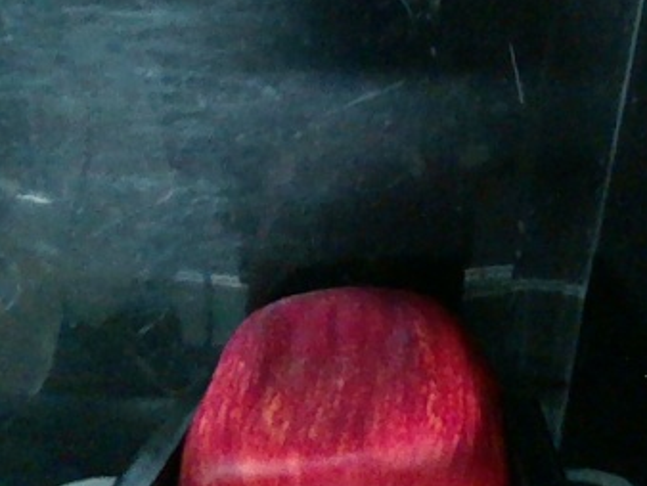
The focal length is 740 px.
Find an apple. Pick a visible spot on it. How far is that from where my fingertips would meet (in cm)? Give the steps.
Where the fingertips would meet: at (355, 430), depth ~ 16.4 cm
Apple: at (343, 465), depth ~ 11.1 cm
Ahead = object depth - fingertip depth = 11.1 - 16.4 = -5.3 cm
Right of the fingertips ~ 0.1 cm
Down from the fingertips ~ -1.5 cm
Straight-line distance = sqrt(ahead**2 + right**2 + down**2) = sqrt((-5.3)**2 + 0.1**2 + (-1.5)**2) = 5.5 cm
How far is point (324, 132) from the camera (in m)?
0.162
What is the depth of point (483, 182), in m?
0.168
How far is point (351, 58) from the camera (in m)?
0.156
